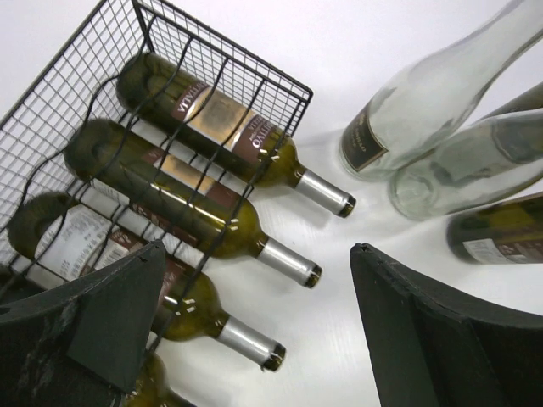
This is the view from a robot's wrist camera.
Where along the depth axis is the spot at (425, 97), counting from the camera?
0.282 m
Where along the depth axis is the spot at (266, 293), counting from the camera?
0.404 m
Where along the depth axis is the spot at (203, 361), counting from the camera?
0.380 m
Where along the depth axis is the spot at (517, 317), counting from the camera?
0.066 m
Where along the depth axis is the spot at (304, 211), counting from the camera?
0.431 m
